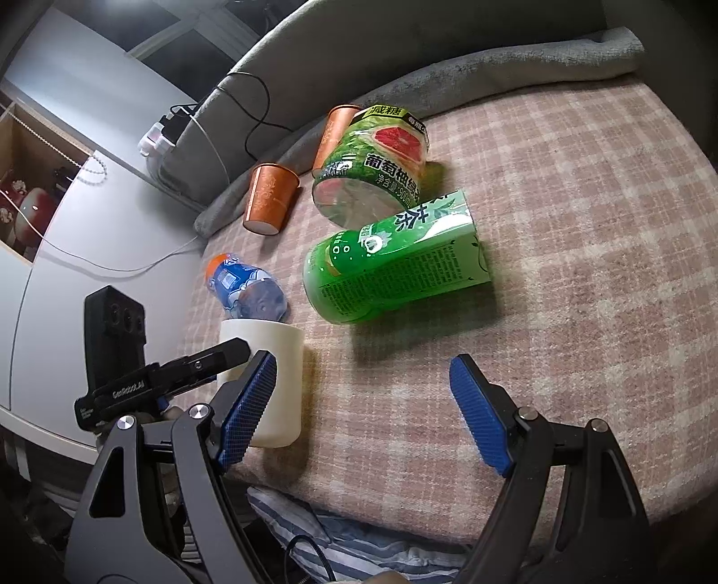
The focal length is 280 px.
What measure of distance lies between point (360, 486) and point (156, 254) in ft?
1.995

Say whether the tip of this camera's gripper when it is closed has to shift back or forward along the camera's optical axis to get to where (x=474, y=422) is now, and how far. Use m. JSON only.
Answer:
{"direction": "back", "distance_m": 0.052}

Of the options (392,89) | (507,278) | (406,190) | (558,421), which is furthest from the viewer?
(392,89)

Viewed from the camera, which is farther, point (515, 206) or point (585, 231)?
point (515, 206)

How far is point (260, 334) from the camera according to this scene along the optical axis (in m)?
0.185

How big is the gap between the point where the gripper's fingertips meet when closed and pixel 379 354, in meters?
0.066

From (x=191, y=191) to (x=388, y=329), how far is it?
1.812 feet

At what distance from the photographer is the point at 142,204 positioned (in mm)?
468

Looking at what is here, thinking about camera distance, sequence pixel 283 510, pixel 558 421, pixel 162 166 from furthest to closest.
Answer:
pixel 162 166 → pixel 283 510 → pixel 558 421

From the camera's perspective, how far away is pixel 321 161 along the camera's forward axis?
0.264m

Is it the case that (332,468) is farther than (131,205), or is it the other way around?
(131,205)

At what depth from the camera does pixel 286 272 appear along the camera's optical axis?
0.309 m

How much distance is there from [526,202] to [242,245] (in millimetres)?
392

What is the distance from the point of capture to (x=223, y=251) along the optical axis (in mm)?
462

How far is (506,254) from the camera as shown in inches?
6.46

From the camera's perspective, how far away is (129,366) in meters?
0.158

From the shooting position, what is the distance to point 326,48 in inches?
9.29

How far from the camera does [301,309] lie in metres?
0.266

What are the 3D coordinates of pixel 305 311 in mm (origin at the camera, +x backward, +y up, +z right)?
(-262, -26, -52)

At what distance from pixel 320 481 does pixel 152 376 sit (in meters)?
0.144

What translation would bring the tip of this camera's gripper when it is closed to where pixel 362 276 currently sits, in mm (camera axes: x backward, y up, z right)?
(-31, 41, 0)

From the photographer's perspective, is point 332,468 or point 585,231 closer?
point 585,231

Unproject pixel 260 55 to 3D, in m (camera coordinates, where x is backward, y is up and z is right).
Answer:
(-0.242, 0.289, -0.126)

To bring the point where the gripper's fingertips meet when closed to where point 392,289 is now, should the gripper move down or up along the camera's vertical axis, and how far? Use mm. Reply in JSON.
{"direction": "up", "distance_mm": 34}

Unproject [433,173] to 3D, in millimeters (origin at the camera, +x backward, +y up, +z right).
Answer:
(-233, 102, 67)

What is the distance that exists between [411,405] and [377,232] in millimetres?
110

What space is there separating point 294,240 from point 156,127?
15.74 inches
